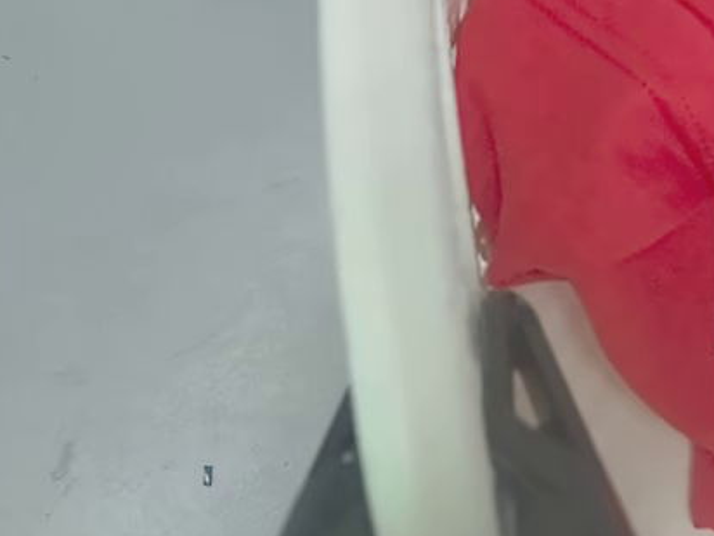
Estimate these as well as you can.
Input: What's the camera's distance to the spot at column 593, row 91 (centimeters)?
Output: 20.2
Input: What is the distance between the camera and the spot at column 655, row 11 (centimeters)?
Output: 19.9
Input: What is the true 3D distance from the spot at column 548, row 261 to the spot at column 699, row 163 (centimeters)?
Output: 4.4
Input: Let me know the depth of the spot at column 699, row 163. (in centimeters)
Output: 19.7
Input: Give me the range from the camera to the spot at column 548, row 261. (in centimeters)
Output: 21.1
